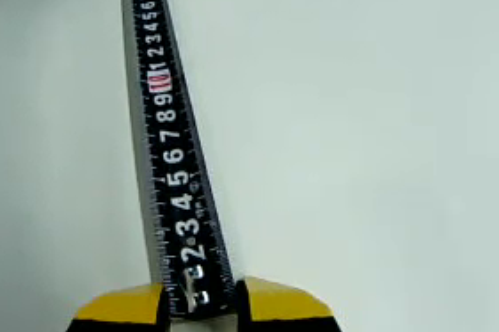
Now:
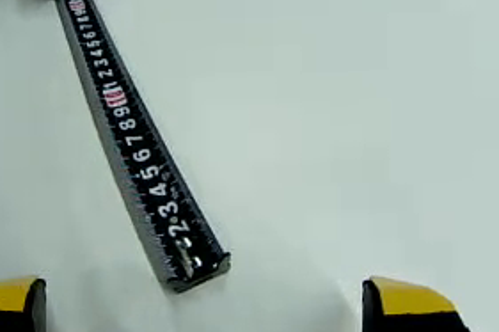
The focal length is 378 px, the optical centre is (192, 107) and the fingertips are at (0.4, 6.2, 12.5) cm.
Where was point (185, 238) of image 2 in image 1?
[198, 266]
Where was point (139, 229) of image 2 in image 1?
[149, 238]
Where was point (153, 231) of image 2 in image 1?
[163, 249]
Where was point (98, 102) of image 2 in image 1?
[139, 83]
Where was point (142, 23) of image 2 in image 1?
[208, 8]
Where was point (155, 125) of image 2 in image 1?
[196, 123]
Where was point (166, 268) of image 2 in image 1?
[166, 296]
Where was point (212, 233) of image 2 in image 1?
[228, 267]
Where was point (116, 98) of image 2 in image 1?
[160, 82]
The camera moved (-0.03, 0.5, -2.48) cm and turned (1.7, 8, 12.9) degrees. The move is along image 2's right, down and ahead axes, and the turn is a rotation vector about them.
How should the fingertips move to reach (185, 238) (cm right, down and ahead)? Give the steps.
Same point in image 1: (198, 266)
Lens distortion: large, but it mostly cancels out here
Without the rotation = (198, 266) rotated by (-1.7, -8, -12.9) degrees = (182, 280)
Disparity in y = 280 - 238 = 42 px
Pixels from centre = 280 - 107 = 173 px
Depth = (focal length * move down - pixels from centre * move ahead) / disparity = (378 * 0.5 - 173 * (-2.48)) / 42 = (189 - (-429.04)) / 42 = 618.04 / 42 = 14.7 cm
Right of the camera: about -0.3 cm
Down from the camera: about 5.3 cm
From the fingertips = (right, down, depth) - fingertips = (-0.3, 5.3, 14.7) - (0.4, 6.2, 12.5) = (-0.7, -0.9, 2.2) cm
Would the fingertips close on that exact spot? no
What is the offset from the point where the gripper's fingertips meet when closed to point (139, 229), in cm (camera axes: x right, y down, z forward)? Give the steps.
Same point in image 1: (149, 238)
Lens distortion: small
Without the rotation = (149, 238) rotated by (-1.7, -8, -12.9) degrees = (127, 266)
Disparity in y = 266 - 229 = 37 px
Pixels from centre = 266 - 107 = 159 px
Depth = (focal length * move down - pixels from centre * move ahead) / disparity = (378 * 0.5 - 159 * (-2.48)) / 37 = (189 - (-394.32)) / 37 = 583.32 / 37 = 15.8 cm
Right of the camera: about -2.3 cm
Down from the camera: about 5.4 cm
From the fingertips = (right, down, depth) - fingertips = (-2.3, 5.4, 15.8) - (0.4, 6.2, 12.5) = (-2.7, -0.8, 3.3) cm
Would the fingertips close on that exact spot? no
